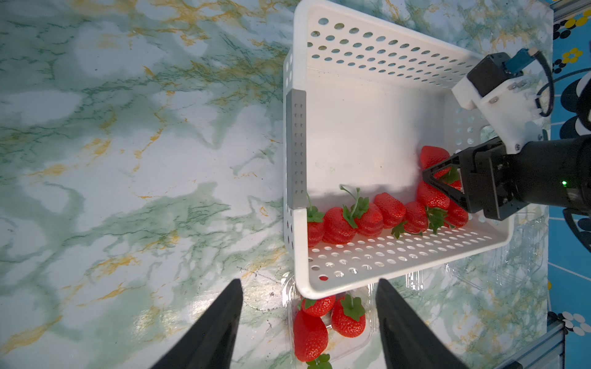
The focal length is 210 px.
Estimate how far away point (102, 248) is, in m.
0.171
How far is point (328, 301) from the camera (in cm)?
22.0
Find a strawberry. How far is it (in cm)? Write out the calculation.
Position in the image: (310, 333)
Edge pixels: (294, 335), (327, 335)
Size in the image = 327 − 294 = 33 px
Physical size ≈ 3.7 cm
Distance = focal length × physical size / size in the image = 210 × 3.7 / 33 = 23.5 cm
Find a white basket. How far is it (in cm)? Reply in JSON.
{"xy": [362, 116], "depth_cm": 26.9}
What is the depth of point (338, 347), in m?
0.265
